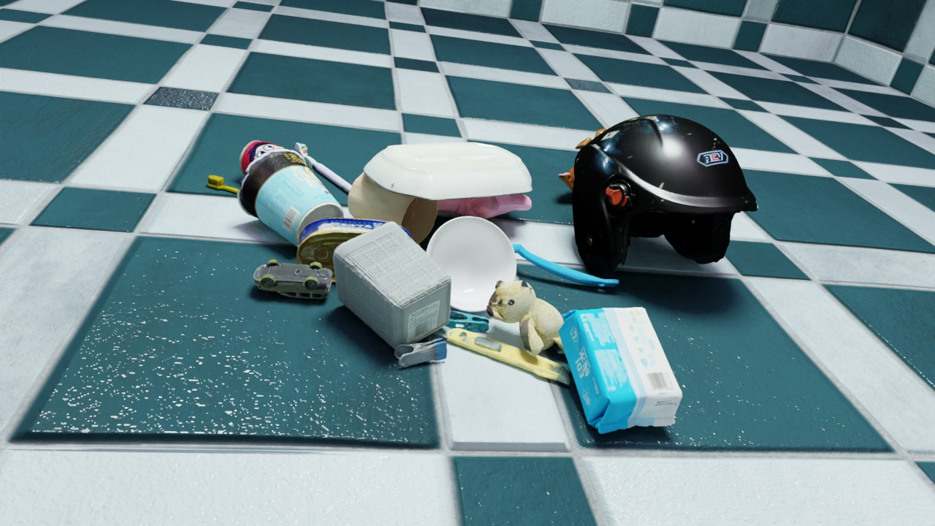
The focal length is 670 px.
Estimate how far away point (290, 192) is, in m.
0.854
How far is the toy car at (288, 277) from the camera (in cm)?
80.0
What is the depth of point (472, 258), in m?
0.815
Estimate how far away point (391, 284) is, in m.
0.715
